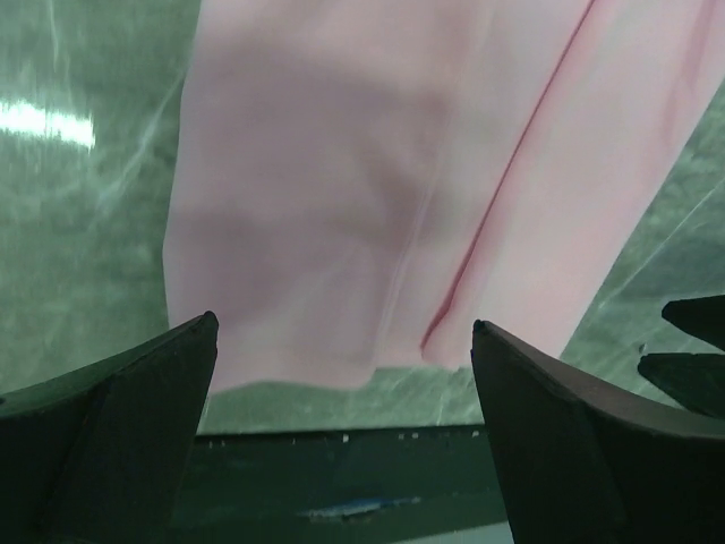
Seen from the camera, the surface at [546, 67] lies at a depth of 20 cm.
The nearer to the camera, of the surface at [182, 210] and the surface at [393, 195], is the surface at [182, 210].
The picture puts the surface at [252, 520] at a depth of 28 cm.
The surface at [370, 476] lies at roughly 30 cm from the camera.
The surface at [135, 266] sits 18 cm from the camera.
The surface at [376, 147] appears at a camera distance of 19 cm.
